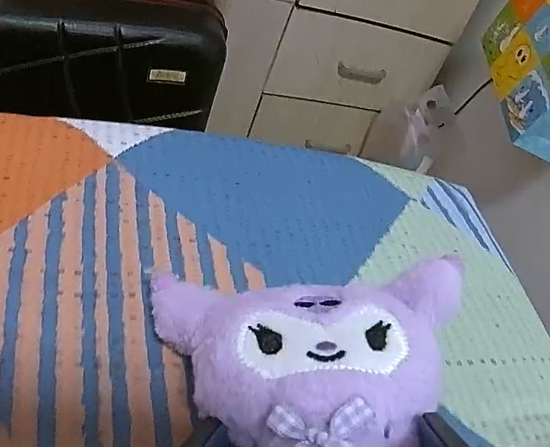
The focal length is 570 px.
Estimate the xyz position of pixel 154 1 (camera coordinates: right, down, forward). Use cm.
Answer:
(-16.2, -29.9, 70.9)

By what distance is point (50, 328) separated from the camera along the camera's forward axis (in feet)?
0.601

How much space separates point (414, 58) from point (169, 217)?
0.953 metres

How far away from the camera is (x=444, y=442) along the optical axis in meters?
0.117

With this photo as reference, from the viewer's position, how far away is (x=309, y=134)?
3.801 feet

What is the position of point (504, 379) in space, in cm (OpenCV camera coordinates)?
(10.3, 6.8, 23.3)

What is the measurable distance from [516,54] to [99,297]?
2.452 feet

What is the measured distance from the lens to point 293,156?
307 millimetres

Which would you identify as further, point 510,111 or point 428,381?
point 510,111

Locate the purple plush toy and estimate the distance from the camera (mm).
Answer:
(312, 391), 136 mm

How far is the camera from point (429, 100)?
1.066 meters

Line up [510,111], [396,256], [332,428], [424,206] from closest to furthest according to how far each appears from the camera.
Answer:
1. [332,428]
2. [396,256]
3. [424,206]
4. [510,111]

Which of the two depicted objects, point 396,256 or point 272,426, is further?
point 396,256

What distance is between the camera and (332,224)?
274 millimetres

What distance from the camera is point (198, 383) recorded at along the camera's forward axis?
0.155m

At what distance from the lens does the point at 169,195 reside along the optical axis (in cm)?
25.1

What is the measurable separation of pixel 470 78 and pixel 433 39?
10.6 cm

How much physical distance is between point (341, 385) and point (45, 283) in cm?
11.9
